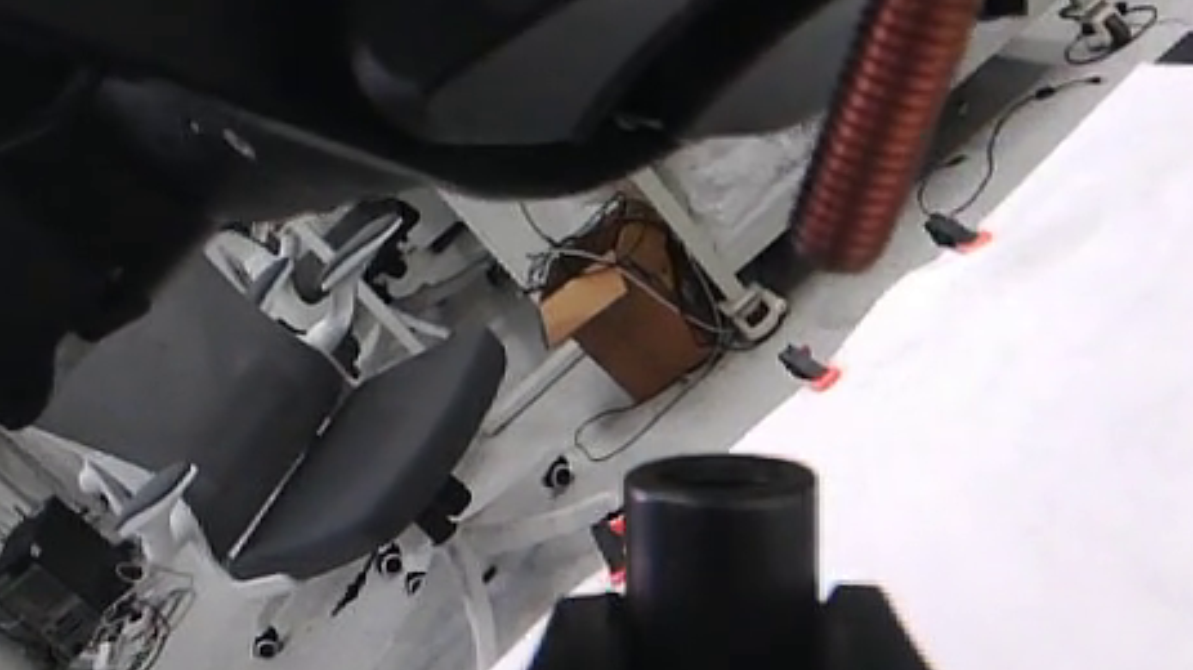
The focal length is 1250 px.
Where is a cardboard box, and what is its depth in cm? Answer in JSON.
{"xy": [640, 338], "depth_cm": 258.5}
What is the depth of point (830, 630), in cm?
10.3
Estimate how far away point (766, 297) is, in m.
2.566
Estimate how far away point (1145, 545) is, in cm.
50.8
